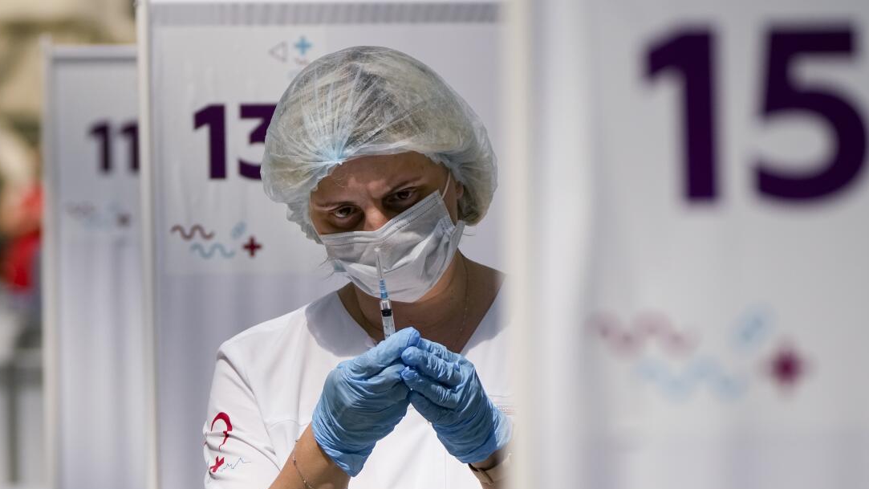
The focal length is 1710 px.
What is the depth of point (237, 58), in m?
2.13
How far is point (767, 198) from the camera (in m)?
1.49
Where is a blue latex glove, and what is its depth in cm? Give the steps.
Pixel: (362, 402)
Edge pixels: (331, 458), (406, 328)
Size in the image = √((406 - 331)² + (458 - 328)²) = 150 px
Physical size ≈ 16.3 cm
Depth = focal length × physical size / size in the image = 1710 × 16.3 / 150 = 185.8 cm
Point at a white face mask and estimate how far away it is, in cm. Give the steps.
Pixel: (400, 250)
Edge pixels: (337, 270), (462, 228)
Size in the image = √((462 - 337)² + (270 - 228)²) = 132 px
Physical size ≈ 15.3 cm
Depth = focal length × physical size / size in the image = 1710 × 15.3 / 132 = 198.2 cm
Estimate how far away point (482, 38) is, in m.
2.16
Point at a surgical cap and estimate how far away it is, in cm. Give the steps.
Pixel: (371, 125)
Edge pixels: (270, 125), (485, 129)
Size in the image = √((485 - 270)² + (129 - 125)²) = 215 px
Physical size ≈ 25.5 cm
Depth = focal length × physical size / size in the image = 1710 × 25.5 / 215 = 202.8 cm
